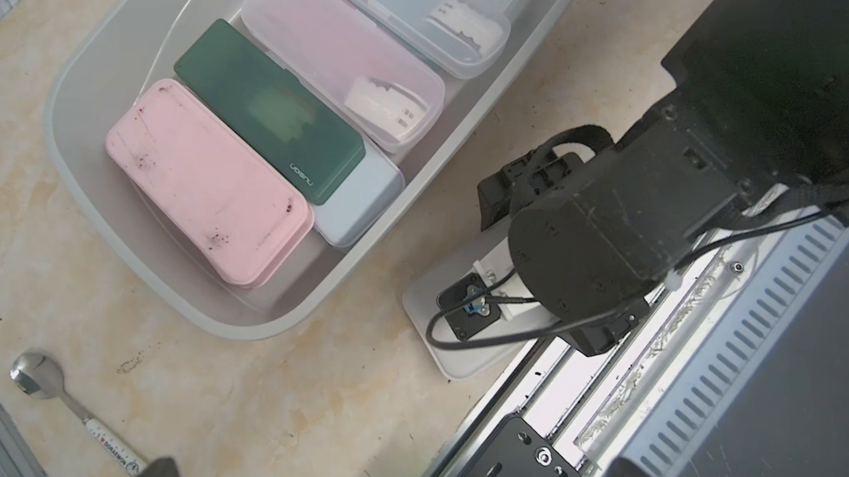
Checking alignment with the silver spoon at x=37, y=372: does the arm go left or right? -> Left.
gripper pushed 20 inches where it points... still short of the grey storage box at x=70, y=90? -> No.
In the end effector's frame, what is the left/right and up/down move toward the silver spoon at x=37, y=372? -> 0.318 metres left, 0.211 metres down.
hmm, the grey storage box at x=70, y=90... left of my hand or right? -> Left.
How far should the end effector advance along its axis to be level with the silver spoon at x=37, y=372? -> 0.237 metres.
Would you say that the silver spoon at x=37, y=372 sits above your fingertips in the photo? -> Yes.
